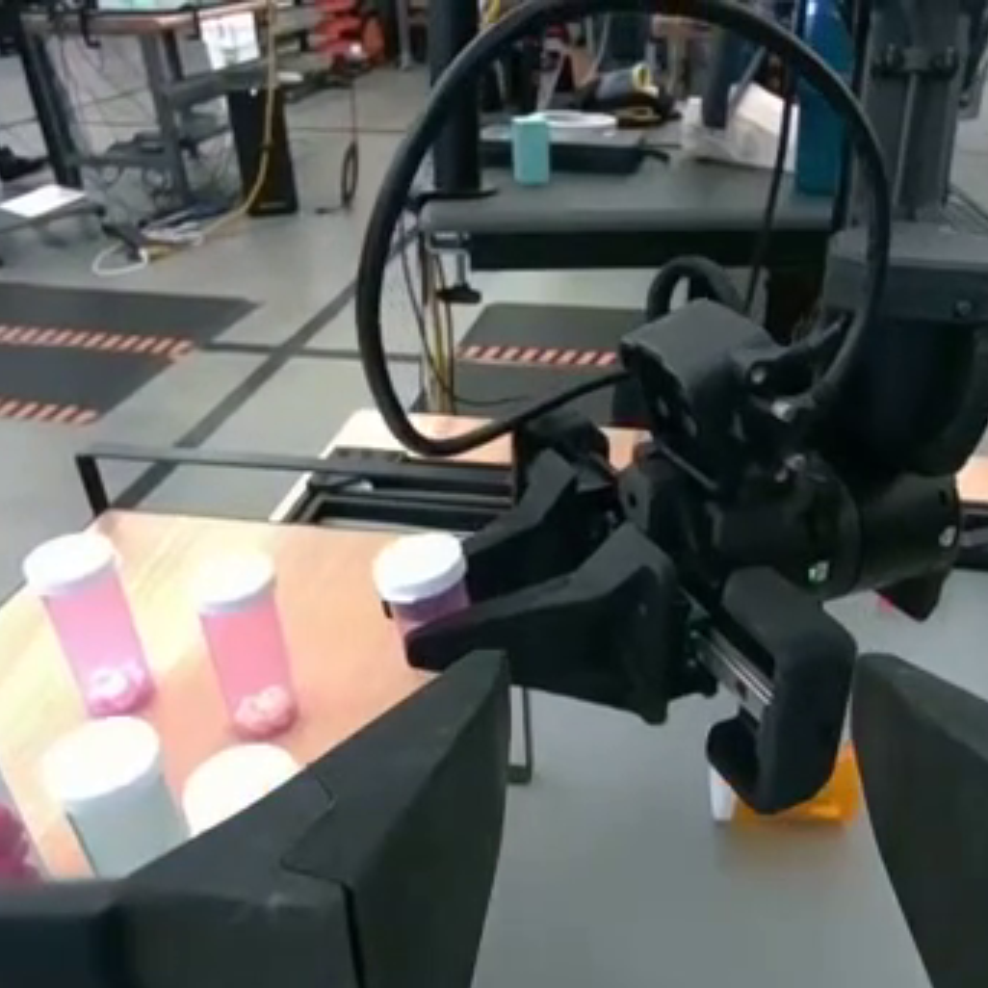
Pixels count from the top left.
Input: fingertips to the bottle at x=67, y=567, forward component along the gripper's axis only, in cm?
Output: 18.3
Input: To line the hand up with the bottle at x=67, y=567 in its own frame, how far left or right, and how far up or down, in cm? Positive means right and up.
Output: -18.4, -6.0
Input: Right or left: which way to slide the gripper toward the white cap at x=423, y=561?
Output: left
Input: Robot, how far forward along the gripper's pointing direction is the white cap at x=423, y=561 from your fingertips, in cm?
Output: 16.6
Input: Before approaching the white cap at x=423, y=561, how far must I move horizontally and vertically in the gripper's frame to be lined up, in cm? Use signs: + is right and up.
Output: -6.4, -5.1
